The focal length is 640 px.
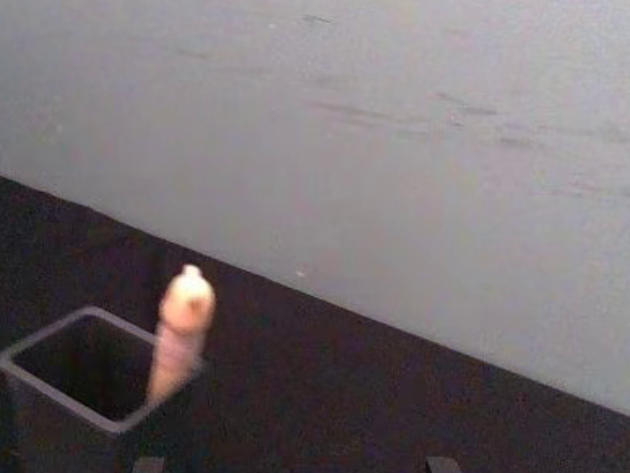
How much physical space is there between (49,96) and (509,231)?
456 mm

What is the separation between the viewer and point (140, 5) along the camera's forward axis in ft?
1.777

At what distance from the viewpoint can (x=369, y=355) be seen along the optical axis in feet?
1.557

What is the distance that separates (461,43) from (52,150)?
0.428 m

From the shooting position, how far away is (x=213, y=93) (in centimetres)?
53.6

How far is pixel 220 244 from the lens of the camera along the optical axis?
58.5cm

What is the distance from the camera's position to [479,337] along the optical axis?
0.494 m

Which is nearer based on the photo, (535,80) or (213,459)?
(213,459)

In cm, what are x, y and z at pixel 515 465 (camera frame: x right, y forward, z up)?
(12.2, 39.0, -14.0)

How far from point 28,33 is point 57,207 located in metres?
0.170

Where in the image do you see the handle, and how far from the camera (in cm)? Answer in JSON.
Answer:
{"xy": [177, 332], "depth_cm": 22.0}

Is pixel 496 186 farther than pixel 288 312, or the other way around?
pixel 288 312

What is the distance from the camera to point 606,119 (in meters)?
0.408

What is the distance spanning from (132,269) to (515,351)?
31.7 cm

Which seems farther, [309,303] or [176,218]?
[176,218]

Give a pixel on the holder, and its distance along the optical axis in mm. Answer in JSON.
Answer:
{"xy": [81, 421], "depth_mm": 209}

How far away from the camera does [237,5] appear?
0.499 meters

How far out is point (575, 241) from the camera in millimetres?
439

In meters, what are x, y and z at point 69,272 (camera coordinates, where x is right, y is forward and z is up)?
(-0.207, 0.522, -0.030)
